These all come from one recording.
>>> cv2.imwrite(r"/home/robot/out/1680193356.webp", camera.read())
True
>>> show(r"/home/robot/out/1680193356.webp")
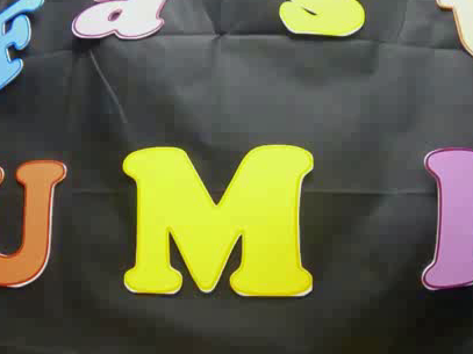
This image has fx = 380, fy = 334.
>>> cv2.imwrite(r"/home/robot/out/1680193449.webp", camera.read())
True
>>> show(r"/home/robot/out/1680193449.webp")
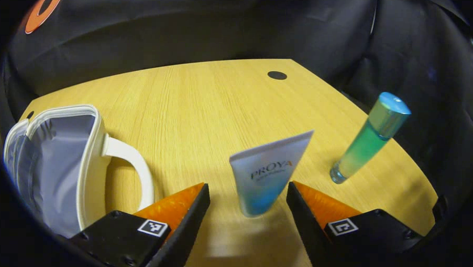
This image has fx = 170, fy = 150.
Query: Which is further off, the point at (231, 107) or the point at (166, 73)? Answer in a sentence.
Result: The more distant is the point at (166, 73).
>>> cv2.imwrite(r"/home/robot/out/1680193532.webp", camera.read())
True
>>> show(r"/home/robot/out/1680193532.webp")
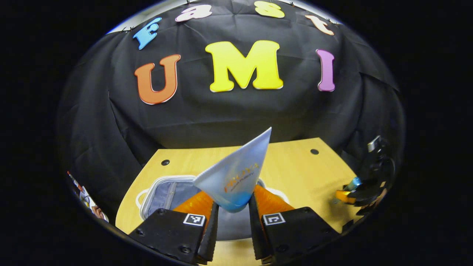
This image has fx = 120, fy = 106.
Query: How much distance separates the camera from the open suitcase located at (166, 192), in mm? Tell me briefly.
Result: Depth: 311 mm.
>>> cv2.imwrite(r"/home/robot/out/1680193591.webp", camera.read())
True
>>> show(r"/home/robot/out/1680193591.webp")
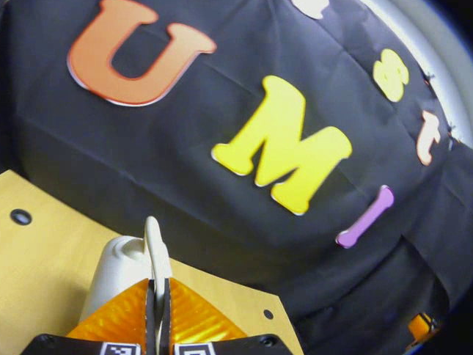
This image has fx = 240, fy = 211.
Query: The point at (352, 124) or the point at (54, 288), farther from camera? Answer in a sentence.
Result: The point at (352, 124) is the more distant one.
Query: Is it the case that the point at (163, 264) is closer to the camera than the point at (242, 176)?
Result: yes
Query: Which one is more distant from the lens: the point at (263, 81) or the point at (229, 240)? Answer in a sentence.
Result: The point at (229, 240), it's more distant.
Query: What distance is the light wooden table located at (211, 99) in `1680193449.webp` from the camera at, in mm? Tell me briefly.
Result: Roughly 321 mm from the viewpoint.
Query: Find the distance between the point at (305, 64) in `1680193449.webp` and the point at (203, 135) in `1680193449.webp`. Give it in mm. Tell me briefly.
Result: Roughly 491 mm.
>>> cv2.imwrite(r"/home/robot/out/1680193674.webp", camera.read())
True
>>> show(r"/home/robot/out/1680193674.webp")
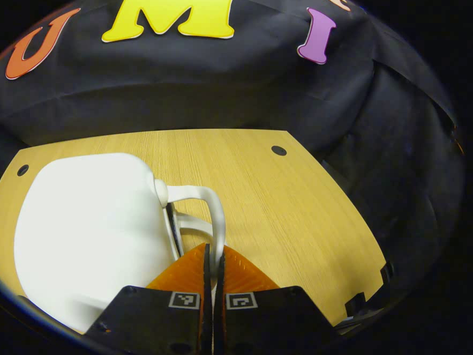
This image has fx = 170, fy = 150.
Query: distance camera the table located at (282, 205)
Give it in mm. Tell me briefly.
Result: Estimated at 383 mm.
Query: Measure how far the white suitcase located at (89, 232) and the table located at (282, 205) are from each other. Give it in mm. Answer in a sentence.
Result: It's about 369 mm.
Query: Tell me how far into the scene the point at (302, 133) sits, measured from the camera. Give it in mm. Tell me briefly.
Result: 653 mm from the camera.
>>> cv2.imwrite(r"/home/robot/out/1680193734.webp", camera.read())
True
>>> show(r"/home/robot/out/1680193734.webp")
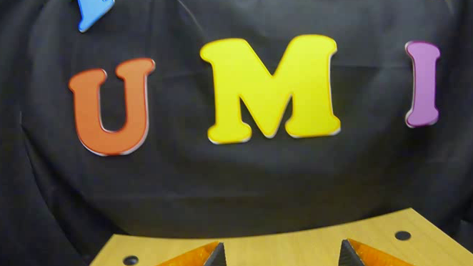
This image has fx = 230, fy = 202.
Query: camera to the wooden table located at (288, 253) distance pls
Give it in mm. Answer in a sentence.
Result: The wooden table located at (288, 253) sits about 519 mm away.
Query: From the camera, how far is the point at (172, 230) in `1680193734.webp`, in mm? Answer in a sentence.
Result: It's roughly 613 mm from the lens.
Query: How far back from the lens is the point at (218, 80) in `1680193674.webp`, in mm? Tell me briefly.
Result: About 382 mm from the camera.
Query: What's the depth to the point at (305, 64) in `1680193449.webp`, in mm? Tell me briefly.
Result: About 517 mm from the camera.
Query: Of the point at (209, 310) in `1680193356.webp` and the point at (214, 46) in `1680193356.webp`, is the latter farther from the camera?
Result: yes
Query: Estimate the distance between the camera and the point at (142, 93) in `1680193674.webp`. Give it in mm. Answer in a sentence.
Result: It's 330 mm away.
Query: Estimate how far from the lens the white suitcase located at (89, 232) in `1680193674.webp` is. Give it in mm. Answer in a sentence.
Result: It's 98 mm away.
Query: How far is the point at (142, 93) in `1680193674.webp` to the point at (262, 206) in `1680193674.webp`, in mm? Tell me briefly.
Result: Somewhere around 429 mm.
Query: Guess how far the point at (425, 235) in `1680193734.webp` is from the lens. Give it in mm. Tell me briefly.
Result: Around 427 mm.
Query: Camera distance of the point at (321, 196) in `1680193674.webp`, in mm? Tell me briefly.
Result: Close to 440 mm.
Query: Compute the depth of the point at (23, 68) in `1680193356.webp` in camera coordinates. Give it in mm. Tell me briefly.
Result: Roughly 720 mm from the viewpoint.
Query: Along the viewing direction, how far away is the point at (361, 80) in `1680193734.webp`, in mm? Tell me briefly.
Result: 506 mm from the camera.
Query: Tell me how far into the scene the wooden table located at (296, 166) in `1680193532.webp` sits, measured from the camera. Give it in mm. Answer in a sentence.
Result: The camera is 452 mm from the wooden table located at (296, 166) in `1680193532.webp`.
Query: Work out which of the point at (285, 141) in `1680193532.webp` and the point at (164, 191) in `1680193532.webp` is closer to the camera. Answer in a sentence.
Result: Pretty sure it's the point at (164, 191) in `1680193532.webp`.
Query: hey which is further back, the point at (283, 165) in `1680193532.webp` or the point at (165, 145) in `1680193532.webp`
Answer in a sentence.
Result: The point at (165, 145) in `1680193532.webp` is the more distant one.
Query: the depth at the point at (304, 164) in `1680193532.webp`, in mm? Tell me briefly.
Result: About 455 mm.
